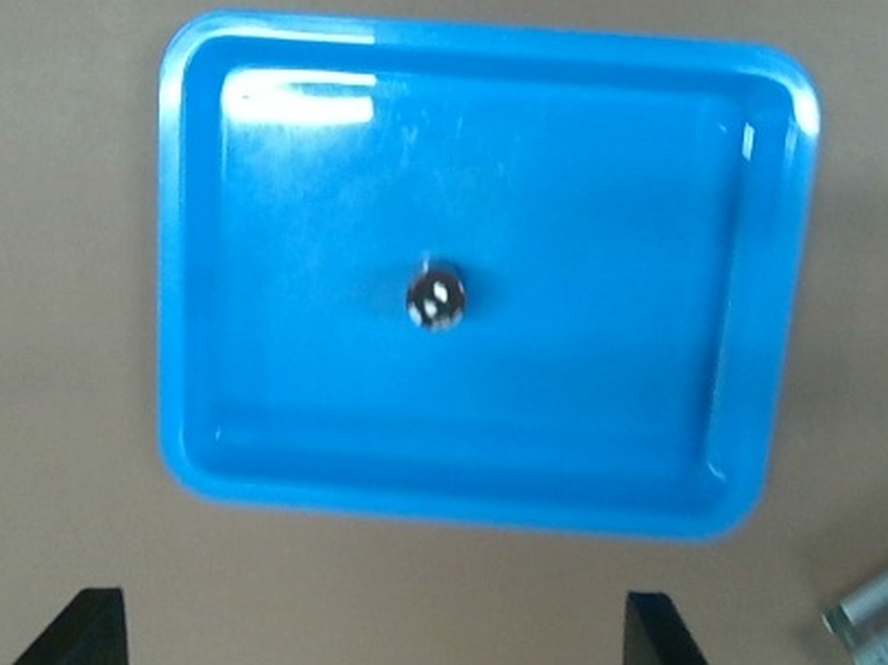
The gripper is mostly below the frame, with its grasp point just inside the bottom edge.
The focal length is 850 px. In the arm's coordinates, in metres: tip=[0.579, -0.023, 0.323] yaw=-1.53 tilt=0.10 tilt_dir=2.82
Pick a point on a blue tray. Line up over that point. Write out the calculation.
Blue tray: pixel (607, 184)
Spot straight below the gripper: (429, 327)
Error right in the image: about 0.099 m
Error up in the image: about 0.079 m
Image right, in the arm's axes = (cos(yaw), sin(yaw)) = (cos(-1.53), sin(-1.53)) = (0.041, -0.999)
Image up, in the arm's axes = (-sin(yaw), cos(yaw)) = (0.999, 0.041)
Move = error right * image right + error up * image up = 0.099 * (0.041, -0.999) + 0.079 * (0.999, 0.041) = (0.083, -0.096) m
Goal = tip + move = (0.579, -0.023) + (0.083, -0.096) = (0.662, -0.119) m
Distance to move = sqrt(0.083^2 + (-0.096)^2) = 0.127 m
Lined up already (within 0.02 m)? 0.127 >= 0.02, so no
